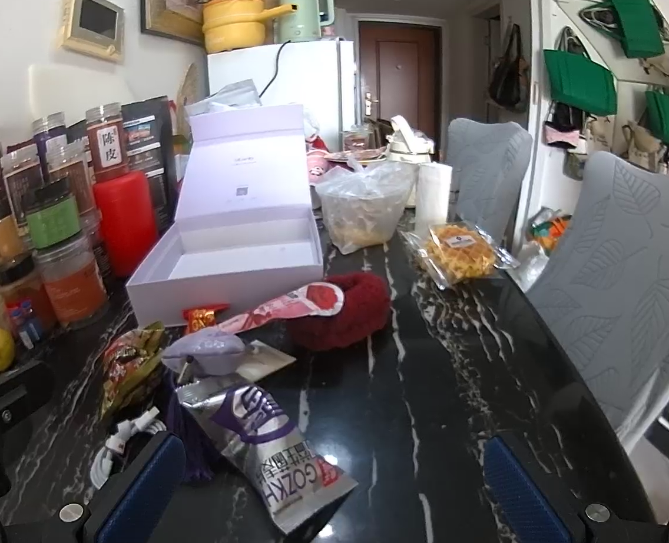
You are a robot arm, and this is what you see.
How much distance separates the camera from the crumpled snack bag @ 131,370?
25.8 cm
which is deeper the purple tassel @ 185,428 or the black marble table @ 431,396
The black marble table
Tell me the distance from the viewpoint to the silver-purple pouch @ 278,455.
19.1 cm
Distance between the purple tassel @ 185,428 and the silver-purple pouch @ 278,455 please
7.1 cm
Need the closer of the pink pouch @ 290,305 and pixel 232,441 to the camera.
Pixel 232,441
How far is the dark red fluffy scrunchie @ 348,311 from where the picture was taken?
32.4 cm
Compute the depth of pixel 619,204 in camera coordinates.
51.2 cm
